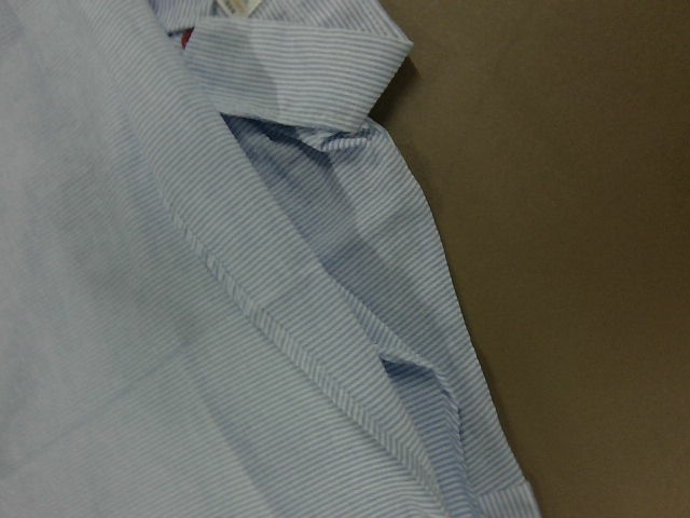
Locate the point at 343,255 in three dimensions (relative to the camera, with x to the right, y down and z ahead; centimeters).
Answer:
(-0.1, -0.1, 22.7)

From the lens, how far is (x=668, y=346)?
205 mm

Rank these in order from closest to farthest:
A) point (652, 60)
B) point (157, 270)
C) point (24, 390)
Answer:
point (652, 60) < point (157, 270) < point (24, 390)

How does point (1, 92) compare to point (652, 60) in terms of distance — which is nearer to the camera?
point (652, 60)

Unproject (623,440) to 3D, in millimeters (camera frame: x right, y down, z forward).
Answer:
(117, 77, 209)

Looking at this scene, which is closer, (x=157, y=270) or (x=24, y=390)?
(x=157, y=270)

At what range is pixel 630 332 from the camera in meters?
0.209

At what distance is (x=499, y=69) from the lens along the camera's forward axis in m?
0.220

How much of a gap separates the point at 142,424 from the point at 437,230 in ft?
0.571

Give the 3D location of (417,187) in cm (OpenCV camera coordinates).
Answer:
(3.2, -3.2, 22.6)

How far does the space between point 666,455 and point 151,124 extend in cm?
26.9

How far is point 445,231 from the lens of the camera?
0.227m

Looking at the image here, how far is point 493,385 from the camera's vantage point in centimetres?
22.2

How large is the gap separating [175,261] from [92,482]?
0.408 ft

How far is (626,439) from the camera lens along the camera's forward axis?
20.9 cm

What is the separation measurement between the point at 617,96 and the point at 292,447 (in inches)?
8.20

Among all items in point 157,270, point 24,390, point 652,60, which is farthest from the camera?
point 24,390

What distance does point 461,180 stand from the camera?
0.737ft

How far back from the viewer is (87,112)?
26.7cm

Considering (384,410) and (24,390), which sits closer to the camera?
(384,410)

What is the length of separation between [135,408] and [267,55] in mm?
187

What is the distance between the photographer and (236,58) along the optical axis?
0.805 ft

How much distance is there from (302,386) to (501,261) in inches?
4.15
